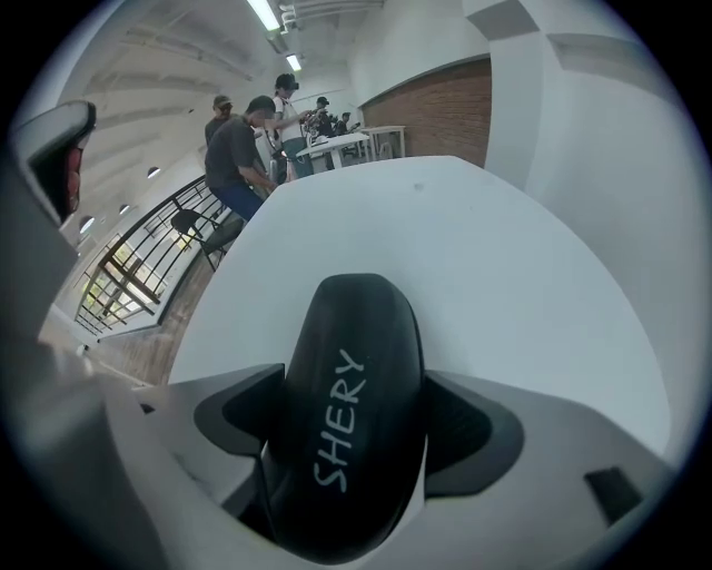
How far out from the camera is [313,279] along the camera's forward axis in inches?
7.09

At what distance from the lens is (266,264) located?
0.702ft

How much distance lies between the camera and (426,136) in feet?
5.133

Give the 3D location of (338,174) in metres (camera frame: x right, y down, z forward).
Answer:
(-0.048, -0.294, 0.401)

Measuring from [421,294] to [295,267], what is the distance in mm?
147

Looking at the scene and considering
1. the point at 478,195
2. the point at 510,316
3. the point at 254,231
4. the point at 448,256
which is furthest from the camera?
the point at 254,231

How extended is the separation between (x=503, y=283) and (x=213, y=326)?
32.6cm

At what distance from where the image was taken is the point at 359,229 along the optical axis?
8.75 inches

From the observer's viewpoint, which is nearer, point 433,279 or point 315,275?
point 433,279

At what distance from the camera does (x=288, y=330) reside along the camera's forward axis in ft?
0.483

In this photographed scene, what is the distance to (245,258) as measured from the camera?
0.771ft

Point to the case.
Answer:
[350,411]

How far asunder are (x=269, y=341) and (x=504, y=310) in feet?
0.706

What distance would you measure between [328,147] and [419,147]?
1523mm

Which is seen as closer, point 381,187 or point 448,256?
point 448,256

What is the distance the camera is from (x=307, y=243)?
0.225 m

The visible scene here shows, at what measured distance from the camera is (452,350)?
111 millimetres

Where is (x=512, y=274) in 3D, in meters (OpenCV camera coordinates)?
(0.160, -0.010, 0.136)
